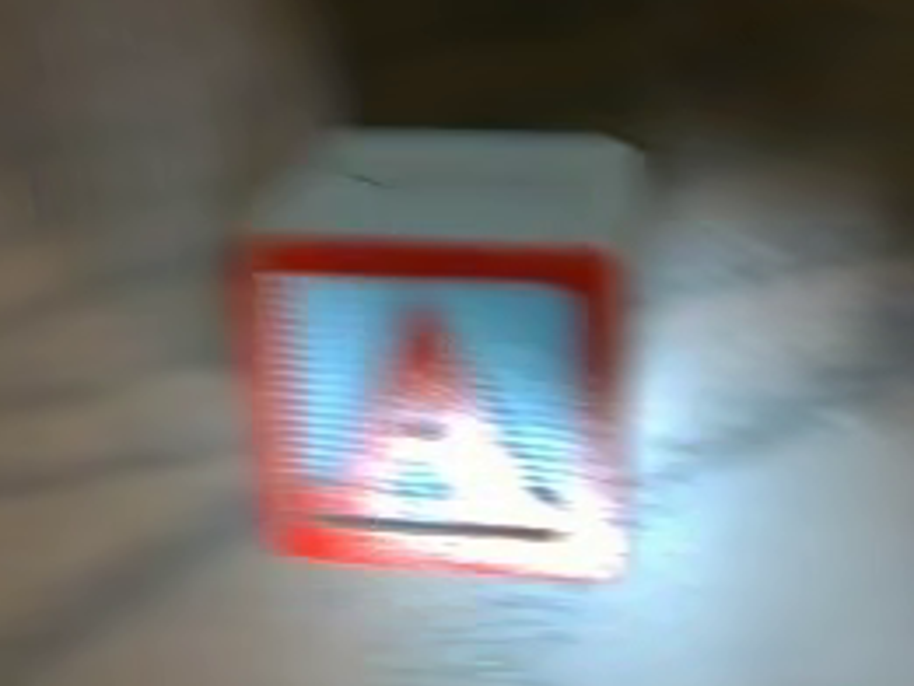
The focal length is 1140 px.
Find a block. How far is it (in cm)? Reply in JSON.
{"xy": [432, 274], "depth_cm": 8.5}
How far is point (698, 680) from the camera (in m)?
0.135
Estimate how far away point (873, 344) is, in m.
0.113
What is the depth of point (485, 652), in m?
0.139
